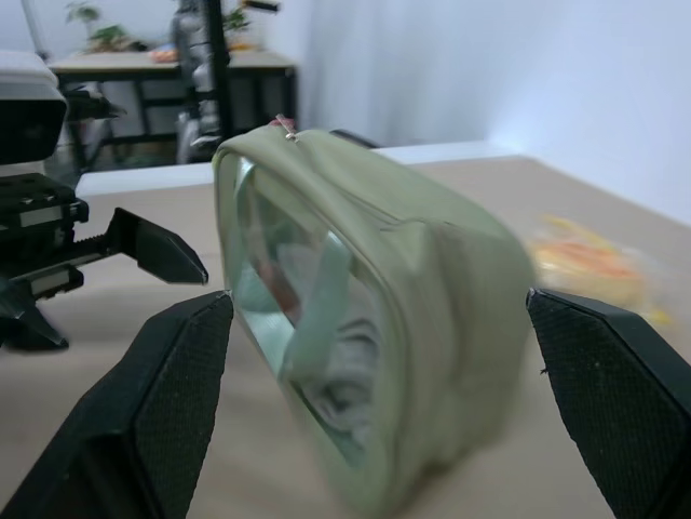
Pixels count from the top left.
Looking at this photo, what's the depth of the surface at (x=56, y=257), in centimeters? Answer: 22.7 cm.
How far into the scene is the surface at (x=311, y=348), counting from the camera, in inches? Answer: 9.2 in.
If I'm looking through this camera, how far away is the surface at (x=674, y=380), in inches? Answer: 2.4 in.
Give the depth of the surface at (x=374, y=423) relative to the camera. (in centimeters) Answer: 20.2 cm.
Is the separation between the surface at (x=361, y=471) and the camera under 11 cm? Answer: Nope.
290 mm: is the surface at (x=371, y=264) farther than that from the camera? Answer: Nope.
